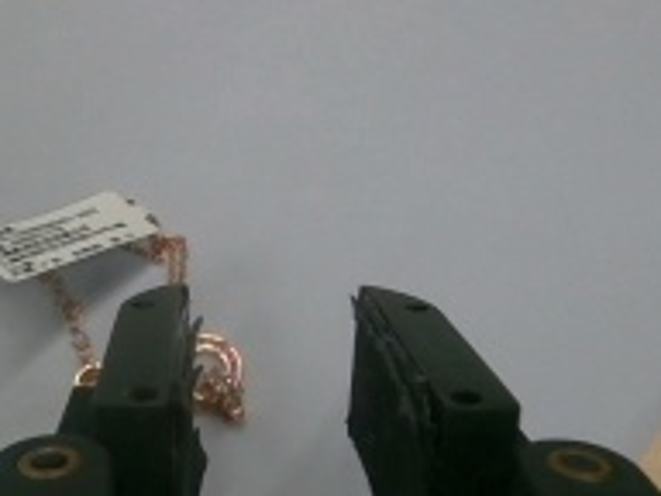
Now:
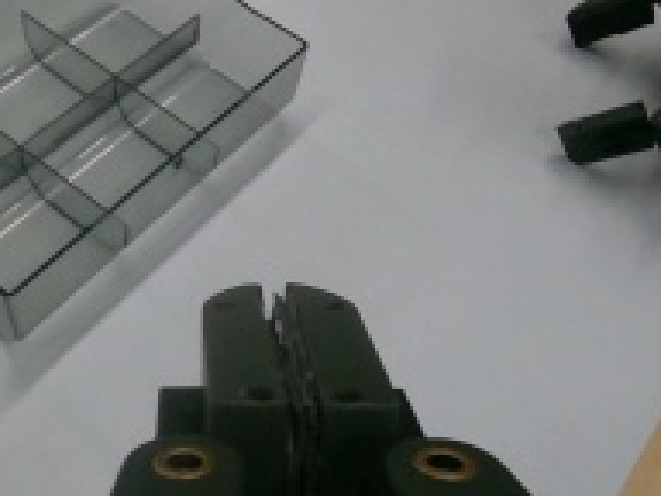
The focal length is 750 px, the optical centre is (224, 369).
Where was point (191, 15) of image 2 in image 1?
out of view
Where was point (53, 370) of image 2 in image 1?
out of view
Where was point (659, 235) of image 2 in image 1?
out of view
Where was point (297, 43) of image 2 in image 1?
out of view
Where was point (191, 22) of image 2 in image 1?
out of view
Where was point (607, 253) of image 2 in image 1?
out of view
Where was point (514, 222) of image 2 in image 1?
out of view
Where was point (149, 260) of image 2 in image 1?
out of view
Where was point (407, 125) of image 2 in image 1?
out of view
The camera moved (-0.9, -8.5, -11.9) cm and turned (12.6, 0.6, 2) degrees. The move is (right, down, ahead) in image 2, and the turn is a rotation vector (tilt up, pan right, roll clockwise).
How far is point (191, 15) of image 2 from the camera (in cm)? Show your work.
Same point in image 1: out of view, so can't triangulate
Depth ≈ 36.6 cm
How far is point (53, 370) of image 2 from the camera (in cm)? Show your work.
Same point in image 1: out of view, so can't triangulate
Depth ≈ 29.7 cm
